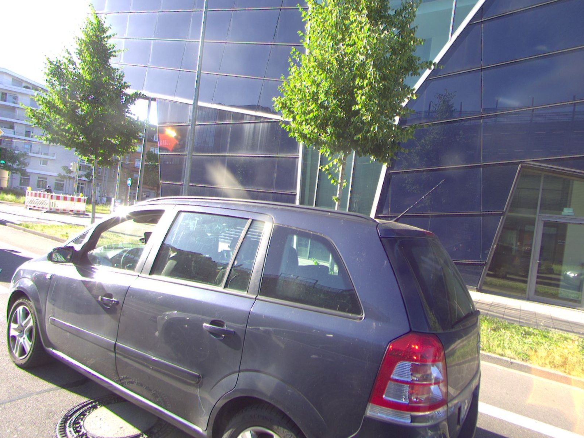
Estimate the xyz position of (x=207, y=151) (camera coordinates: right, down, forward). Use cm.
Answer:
(-374, -289, 1636)

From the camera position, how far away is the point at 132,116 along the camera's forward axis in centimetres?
1239

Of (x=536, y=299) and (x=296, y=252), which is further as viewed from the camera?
(x=536, y=299)

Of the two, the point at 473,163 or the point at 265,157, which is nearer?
the point at 473,163

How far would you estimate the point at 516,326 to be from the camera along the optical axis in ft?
21.4

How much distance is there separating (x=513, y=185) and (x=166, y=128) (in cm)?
1526

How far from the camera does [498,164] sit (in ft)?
32.4

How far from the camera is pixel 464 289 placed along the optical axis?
2124 mm

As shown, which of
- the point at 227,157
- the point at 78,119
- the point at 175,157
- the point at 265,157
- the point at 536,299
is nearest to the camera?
the point at 536,299

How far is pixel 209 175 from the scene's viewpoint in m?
16.3

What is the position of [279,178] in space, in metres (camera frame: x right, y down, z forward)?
(-0.49, -1.51, 14.06)

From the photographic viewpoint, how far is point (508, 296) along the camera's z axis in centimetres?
983

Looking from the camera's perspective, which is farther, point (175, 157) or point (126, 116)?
point (175, 157)

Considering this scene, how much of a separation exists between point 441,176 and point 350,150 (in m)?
4.75

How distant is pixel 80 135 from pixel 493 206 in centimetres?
1281

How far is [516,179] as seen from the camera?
9585 mm

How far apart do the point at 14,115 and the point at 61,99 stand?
2941 inches

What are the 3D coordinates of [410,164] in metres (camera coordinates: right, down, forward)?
(3.74, -1.64, 11.20)

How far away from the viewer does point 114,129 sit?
1249 centimetres

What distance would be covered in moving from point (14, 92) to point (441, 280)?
89.0 m

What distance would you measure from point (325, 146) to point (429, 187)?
5310 mm

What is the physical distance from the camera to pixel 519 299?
31.1ft

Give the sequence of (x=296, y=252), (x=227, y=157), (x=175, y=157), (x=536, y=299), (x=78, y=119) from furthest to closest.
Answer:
(x=175, y=157) > (x=227, y=157) > (x=78, y=119) > (x=536, y=299) > (x=296, y=252)
